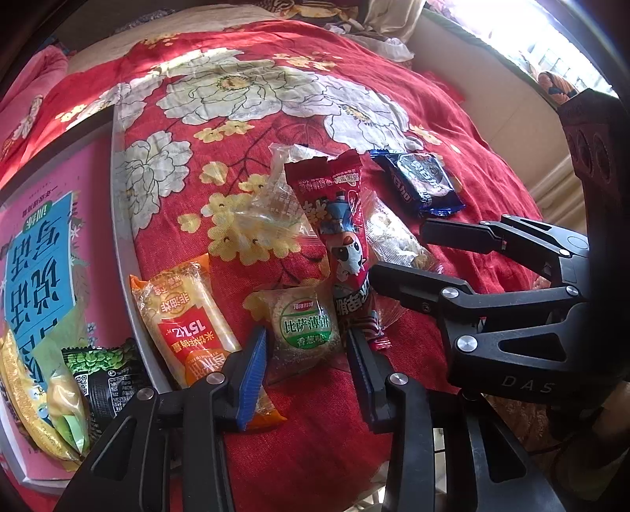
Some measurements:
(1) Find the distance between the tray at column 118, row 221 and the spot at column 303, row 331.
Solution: The direct distance between the tray at column 118, row 221 and the spot at column 303, row 331 works out to 125 mm.
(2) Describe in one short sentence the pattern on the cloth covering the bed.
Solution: The cloth has large white flowers and smaller yellow ones.
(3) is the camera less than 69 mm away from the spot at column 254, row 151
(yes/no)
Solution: No.
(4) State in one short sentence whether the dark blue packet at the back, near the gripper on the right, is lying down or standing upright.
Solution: The dark blue packet is lying down on the fabric.
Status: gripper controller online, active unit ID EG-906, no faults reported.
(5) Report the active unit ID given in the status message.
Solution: EG-906
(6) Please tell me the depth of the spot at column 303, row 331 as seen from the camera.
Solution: The spot at column 303, row 331 has a depth from the camera of 109 mm.
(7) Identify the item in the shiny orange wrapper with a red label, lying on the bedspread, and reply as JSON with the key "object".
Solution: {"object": "packaged snack"}
